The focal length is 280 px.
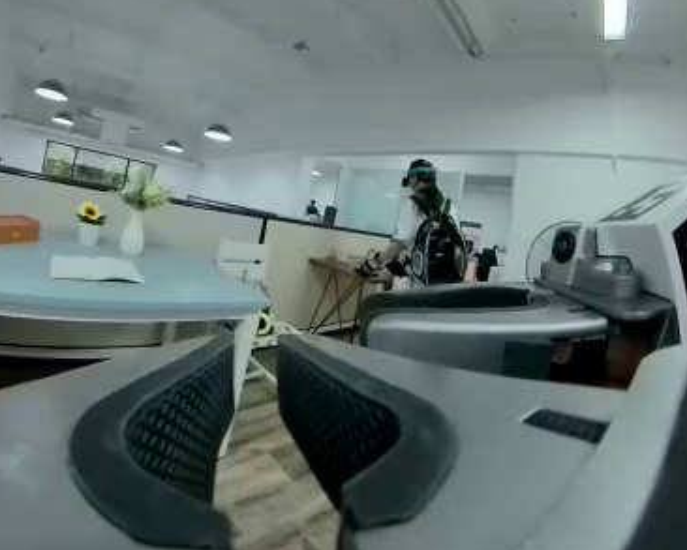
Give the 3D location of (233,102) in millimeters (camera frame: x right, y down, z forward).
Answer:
(-2162, -3581, 4832)

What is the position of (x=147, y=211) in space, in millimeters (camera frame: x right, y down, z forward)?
(-1009, -294, 1210)

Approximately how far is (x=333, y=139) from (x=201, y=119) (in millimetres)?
3175

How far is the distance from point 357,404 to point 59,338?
5.893 ft

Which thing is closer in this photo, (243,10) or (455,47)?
(243,10)

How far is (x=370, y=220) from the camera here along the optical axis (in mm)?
5393

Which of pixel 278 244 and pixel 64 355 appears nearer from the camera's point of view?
pixel 64 355

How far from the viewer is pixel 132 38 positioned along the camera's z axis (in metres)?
2.517

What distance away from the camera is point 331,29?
9.601 ft

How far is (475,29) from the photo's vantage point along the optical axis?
2.428 meters

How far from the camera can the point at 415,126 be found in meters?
3.540

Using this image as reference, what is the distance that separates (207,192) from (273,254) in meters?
4.354

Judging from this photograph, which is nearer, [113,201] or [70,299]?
[70,299]

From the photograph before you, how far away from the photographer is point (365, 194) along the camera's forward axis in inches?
213.25

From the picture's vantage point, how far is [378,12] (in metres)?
2.550

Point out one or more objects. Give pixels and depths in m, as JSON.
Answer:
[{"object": "notebook", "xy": [96, 269], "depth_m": 0.670}]

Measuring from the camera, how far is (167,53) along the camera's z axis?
3.083m

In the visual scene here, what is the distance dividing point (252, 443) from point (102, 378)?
4.742 feet
